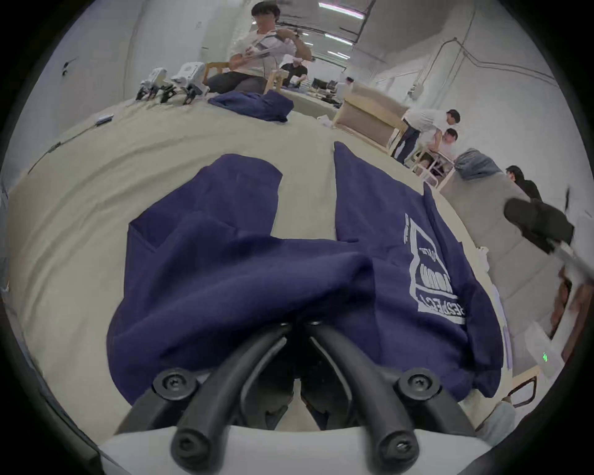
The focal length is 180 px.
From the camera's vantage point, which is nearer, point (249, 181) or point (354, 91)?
point (249, 181)

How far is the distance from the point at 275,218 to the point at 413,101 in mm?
4298

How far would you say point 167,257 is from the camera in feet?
0.34

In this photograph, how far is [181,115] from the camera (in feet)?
1.11

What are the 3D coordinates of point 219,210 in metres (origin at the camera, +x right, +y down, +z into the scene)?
(-0.081, -0.029, 0.172)

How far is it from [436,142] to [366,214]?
272.9cm

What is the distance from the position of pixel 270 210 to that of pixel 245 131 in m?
0.27

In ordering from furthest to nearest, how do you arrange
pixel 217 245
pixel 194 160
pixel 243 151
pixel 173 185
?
pixel 243 151 → pixel 194 160 → pixel 173 185 → pixel 217 245

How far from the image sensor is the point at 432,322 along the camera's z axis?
147 millimetres

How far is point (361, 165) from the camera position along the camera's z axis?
0.38 meters

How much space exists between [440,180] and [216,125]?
306.2 cm

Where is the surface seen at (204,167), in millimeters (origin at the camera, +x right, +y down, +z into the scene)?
(-125, -96, 206)

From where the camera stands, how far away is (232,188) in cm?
19.6

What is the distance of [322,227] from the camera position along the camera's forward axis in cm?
21.1

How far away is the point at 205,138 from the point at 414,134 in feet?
9.50

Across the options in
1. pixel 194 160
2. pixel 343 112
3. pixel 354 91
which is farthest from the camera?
pixel 343 112

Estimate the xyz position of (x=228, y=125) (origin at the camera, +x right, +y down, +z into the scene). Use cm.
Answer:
(-16.4, -26.7, 34.3)

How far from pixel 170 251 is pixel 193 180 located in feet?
0.39

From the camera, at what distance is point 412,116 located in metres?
1.76

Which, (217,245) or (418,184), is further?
(418,184)

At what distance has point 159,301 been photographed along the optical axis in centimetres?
9.8

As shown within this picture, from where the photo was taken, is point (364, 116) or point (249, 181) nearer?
point (249, 181)

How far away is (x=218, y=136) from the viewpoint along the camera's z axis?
28.6 centimetres
